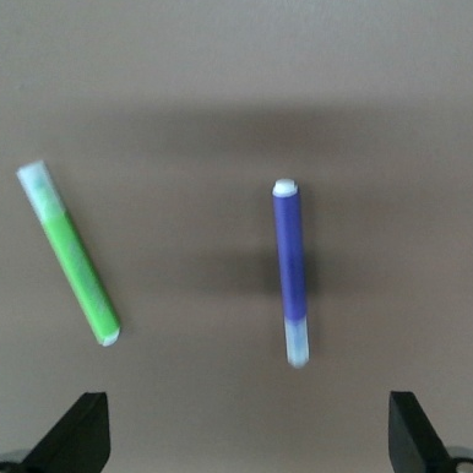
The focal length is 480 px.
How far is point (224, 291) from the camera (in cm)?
32.2
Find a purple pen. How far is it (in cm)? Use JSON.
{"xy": [292, 272], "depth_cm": 30.8}
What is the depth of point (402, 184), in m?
0.290
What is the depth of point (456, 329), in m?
0.328
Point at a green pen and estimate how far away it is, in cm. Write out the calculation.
Pixel: (71, 251)
Endpoints: (28, 165), (114, 342)
Size in pixels = sqrt((114 - 28)^2 + (342 - 165)^2) = 197 px
True size: about 13.2 cm
Distance = focal length * true size / size in pixels = 480 * 13.2 / 197 = 32.2 cm
